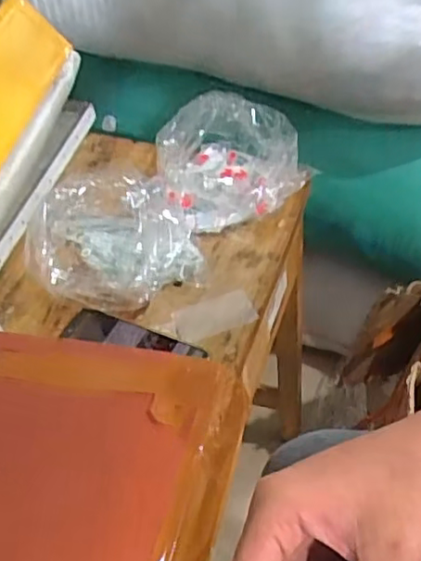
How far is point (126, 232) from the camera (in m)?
0.717
